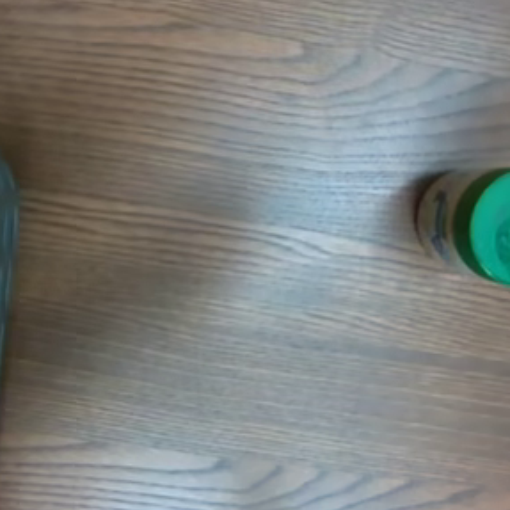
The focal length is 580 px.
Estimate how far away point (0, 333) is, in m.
0.355
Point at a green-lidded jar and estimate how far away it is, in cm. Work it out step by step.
Position in the image: (502, 217)
Opposite edges: (502, 169), (502, 283)
Size in the image = 283 − 169 = 114 px
True size ≈ 6.1 cm
Depth = focal length × true size / size in the image = 580 × 6.1 / 114 = 31.0 cm
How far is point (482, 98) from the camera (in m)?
0.390
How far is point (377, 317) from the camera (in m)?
0.394
